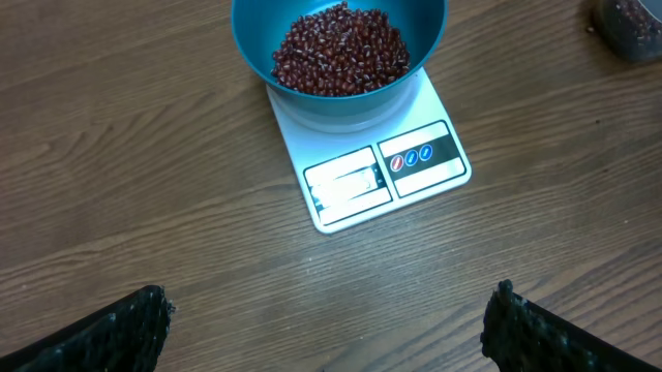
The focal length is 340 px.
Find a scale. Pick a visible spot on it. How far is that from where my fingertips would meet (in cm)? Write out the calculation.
Where the fingertips would meet: at (329, 305), depth: about 9.5 cm
Scale: at (378, 159), depth: about 30.8 cm
Ahead = object depth - fingertip depth = 30.8 - 9.5 = 21.3 cm
Right of the fingertips: about 4.2 cm
Down from the fingertips: about -5.9 cm
Straight-line distance = sqrt(ahead^2 + right^2 + down^2) = sqrt(21.3^2 + 4.2^2 + (-5.9)^2) = 22.5 cm
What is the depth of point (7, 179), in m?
0.347
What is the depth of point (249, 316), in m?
0.296
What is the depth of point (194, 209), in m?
0.326
